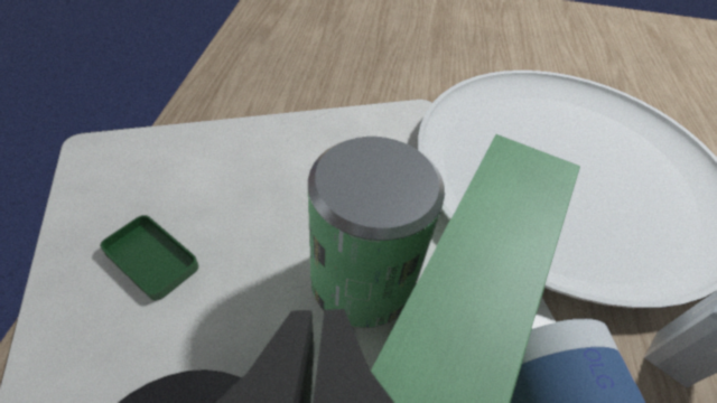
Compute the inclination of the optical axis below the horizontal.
~50 degrees.

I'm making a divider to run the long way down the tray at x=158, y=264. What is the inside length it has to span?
~6.2 cm.

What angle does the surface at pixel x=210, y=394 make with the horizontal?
~0 degrees.

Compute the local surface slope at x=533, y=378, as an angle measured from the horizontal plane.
~51 degrees.

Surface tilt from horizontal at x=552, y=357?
~29 degrees.

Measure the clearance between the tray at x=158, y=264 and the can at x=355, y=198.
~8.1 cm.

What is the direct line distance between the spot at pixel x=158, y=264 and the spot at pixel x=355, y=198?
~17.4 cm.

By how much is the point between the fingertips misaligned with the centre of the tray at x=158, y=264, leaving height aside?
~17.1 cm.

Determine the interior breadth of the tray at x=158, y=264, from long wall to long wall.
~3.6 cm.

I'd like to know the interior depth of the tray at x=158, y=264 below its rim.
~0.8 cm.

